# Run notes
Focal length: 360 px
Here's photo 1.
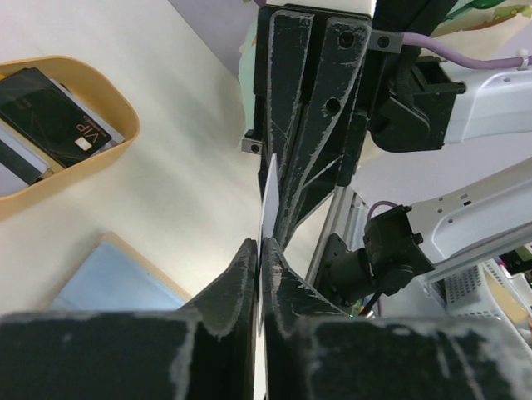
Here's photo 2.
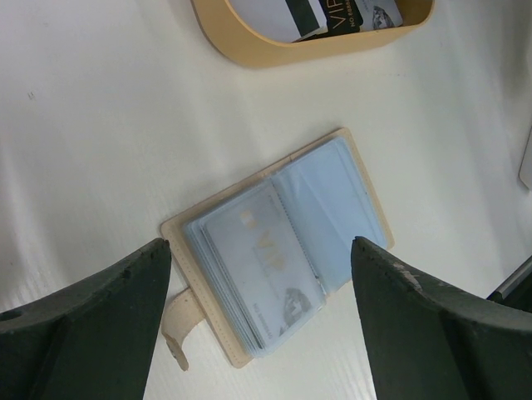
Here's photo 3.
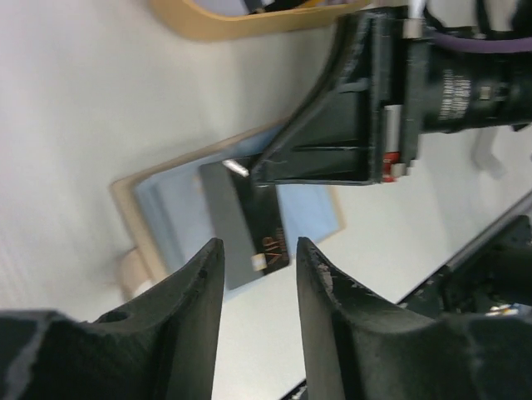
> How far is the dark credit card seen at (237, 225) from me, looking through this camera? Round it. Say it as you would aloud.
Twenty-five centimetres.
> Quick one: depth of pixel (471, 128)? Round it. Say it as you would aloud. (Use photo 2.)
Thirty-six centimetres.
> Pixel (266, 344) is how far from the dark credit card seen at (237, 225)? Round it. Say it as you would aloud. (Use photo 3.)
Ten centimetres.
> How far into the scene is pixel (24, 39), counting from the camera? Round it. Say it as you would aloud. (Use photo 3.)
Nineteen centimetres.
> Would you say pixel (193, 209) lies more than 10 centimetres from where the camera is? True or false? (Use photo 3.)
True.
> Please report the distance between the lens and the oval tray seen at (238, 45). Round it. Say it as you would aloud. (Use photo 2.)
Twenty-one centimetres.
